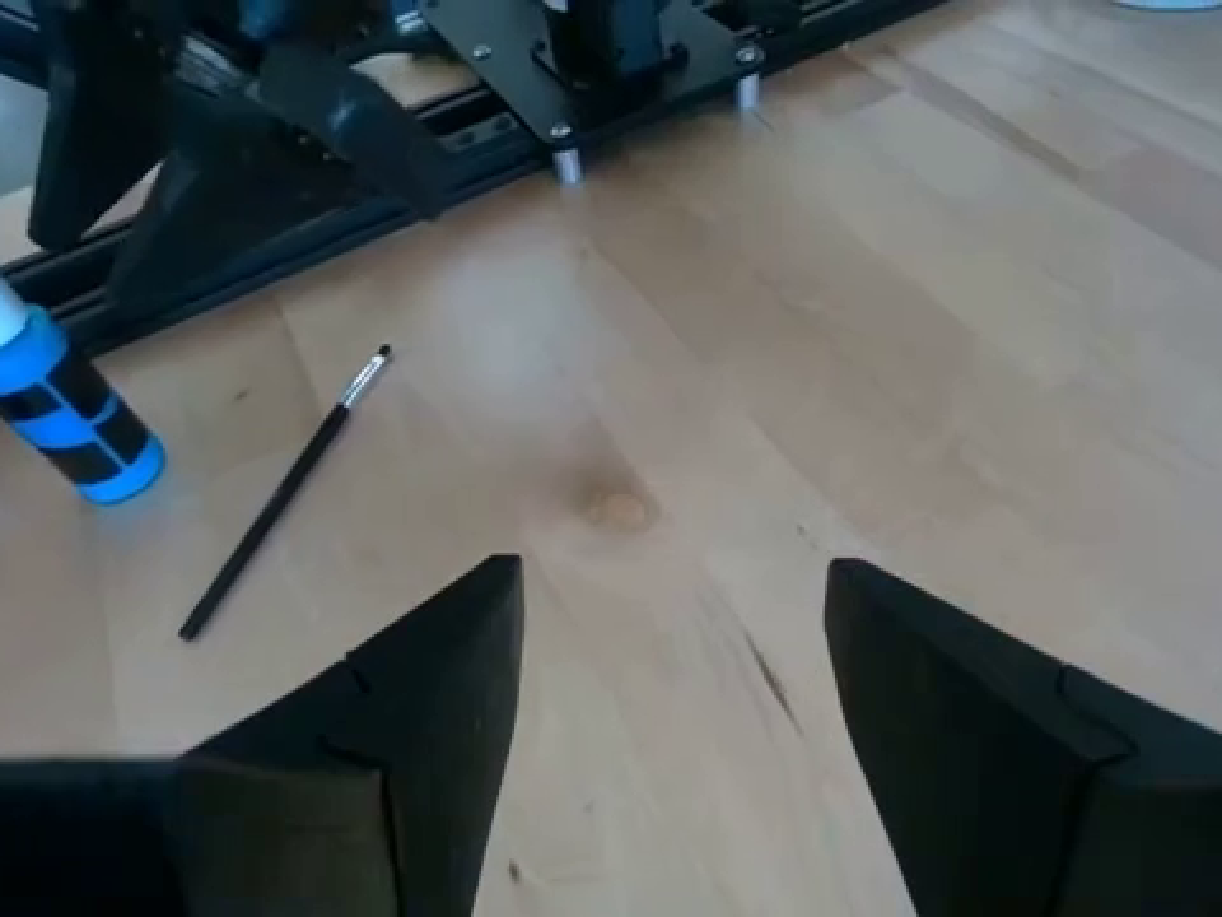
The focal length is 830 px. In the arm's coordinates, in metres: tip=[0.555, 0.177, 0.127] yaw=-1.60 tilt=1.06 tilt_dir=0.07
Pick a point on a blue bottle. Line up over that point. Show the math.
Blue bottle: at (14, 360)
Going straight down, the gripper lands at: (743, 856)
Error right in the image ≈ -0.217 m
Error up in the image ≈ 0.138 m
Image right, in the arm's axes = (cos(yaw), sin(yaw)) = (cos(-1.60), sin(-1.60)) = (-0.029, -1.000)
Image up, in the arm's axes = (-sin(yaw), cos(yaw)) = (1.000, -0.029)
Move = error right × image right + error up × image up = -0.217 × (-0.029, -1.000) + 0.138 × (1.000, -0.029) = (0.144, 0.213) m
New position = tip + move = (0.555, 0.177) + (0.144, 0.213) = (0.699, 0.390) m
Distance to move = √(0.144² + 0.213²) = 0.257 m
Lined up to begin with (within 0.02 m)? 0.257 ≥ 0.02, so no
